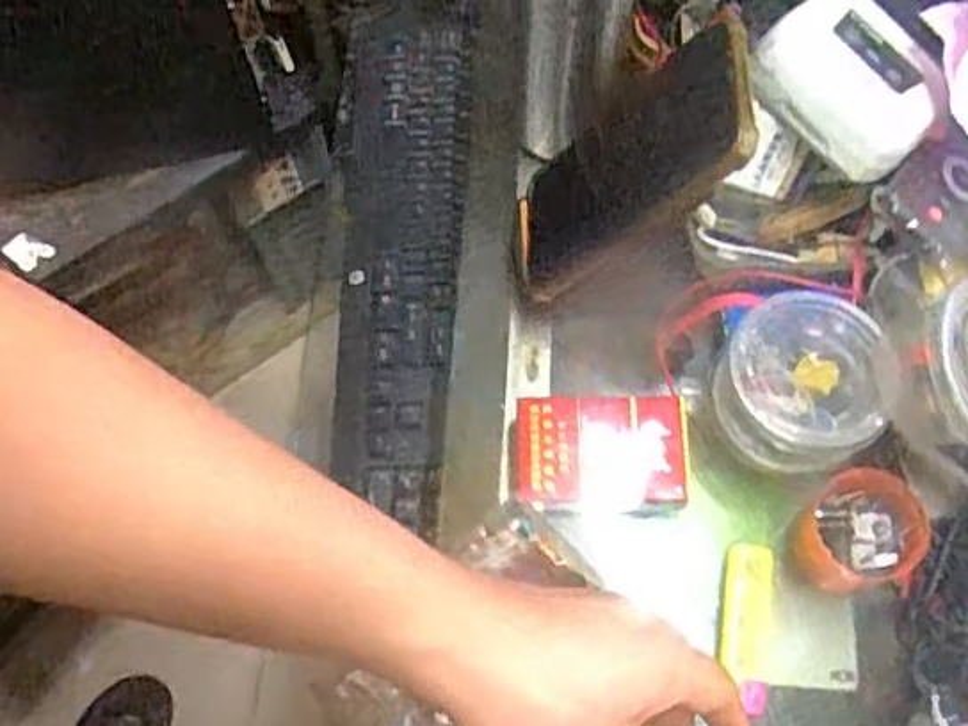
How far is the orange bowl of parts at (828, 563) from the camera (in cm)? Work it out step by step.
Edge pixels: (789, 530), (931, 530)
Actual size ≈ 7.0 cm
Size in the image = 931 - 789 = 142 px
Focal length ≈ 1000 px
Distance from the camera = focal length * actual size / size in the image = 1000 * 7.0 / 142 = 49.3 cm
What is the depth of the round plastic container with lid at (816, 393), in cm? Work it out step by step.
Edge pixels: (711, 385), (899, 385)
Actual size ≈ 9.0 cm
Size in the image = 899 - 711 = 188 px
Distance from the camera = focal length * actual size / size in the image = 1000 * 9.0 / 188 = 47.9 cm
